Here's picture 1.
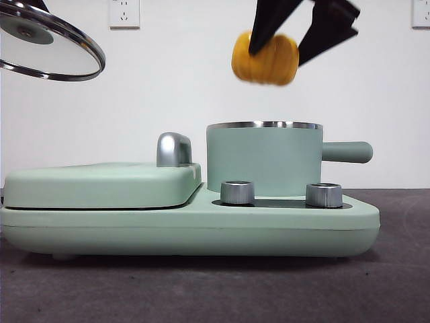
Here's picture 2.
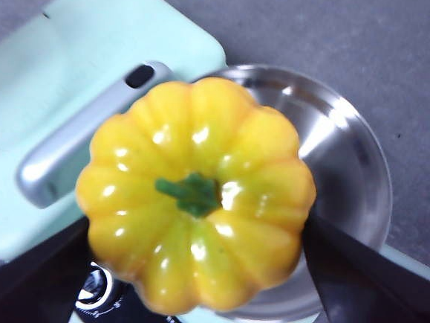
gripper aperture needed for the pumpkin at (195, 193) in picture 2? 7.1 centimeters, roughly.
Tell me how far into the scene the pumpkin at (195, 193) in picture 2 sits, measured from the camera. Roughly 10.0 centimeters.
